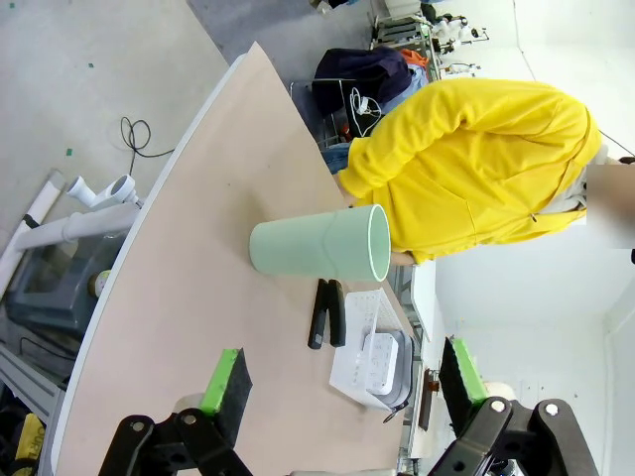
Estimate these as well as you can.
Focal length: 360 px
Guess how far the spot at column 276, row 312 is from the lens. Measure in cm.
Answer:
About 49.4 cm.
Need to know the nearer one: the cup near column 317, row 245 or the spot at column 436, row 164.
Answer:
The cup near column 317, row 245, I think.
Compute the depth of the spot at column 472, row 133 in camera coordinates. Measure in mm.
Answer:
I'd say 735 mm.
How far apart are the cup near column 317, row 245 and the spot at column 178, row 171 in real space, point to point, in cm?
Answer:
Best guess: 17.0 cm.
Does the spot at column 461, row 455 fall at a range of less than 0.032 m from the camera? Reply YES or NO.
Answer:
NO.
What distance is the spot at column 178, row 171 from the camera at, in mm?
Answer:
340 mm.
